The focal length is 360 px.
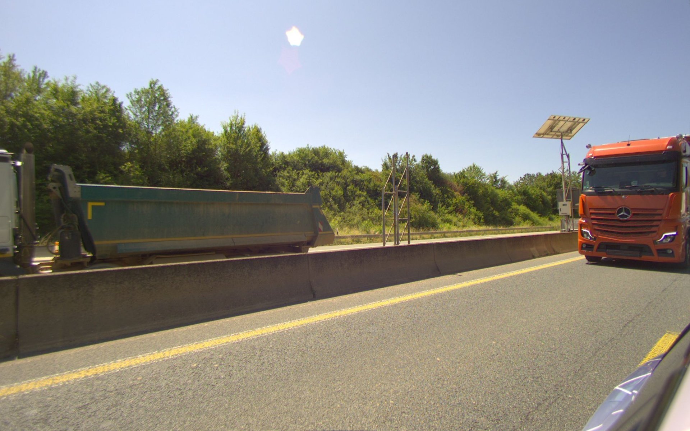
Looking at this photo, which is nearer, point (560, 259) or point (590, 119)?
point (560, 259)

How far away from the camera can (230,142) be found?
34399mm

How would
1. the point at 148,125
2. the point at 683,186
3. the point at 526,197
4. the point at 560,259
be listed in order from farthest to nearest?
the point at 526,197
the point at 148,125
the point at 560,259
the point at 683,186

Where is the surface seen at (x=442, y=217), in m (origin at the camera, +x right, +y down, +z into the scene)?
(13.87, 0.80, 48.48)

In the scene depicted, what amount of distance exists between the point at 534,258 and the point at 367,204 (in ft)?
101

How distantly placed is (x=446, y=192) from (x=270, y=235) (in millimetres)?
49887

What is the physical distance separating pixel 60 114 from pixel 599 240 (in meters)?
32.5

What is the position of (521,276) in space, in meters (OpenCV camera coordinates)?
(4.35, 1.51, 8.58)

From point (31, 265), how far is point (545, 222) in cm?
7034

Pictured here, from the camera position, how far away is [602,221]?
35.4ft

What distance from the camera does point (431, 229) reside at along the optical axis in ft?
147

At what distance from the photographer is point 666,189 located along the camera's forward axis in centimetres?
972

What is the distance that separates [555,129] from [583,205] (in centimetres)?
965

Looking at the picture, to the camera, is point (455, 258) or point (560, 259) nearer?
point (455, 258)

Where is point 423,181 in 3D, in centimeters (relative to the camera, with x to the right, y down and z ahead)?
(1257, -429, 5361)

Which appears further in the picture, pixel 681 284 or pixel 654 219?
pixel 654 219

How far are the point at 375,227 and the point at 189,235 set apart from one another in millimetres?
30323

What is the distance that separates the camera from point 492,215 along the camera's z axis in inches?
2278

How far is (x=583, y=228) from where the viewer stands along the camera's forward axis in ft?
37.0

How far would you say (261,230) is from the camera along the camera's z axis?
9.01 m

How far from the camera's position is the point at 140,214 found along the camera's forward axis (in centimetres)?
721

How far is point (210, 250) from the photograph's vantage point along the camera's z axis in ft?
28.9

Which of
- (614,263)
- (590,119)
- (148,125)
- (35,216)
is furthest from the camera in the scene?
(148,125)
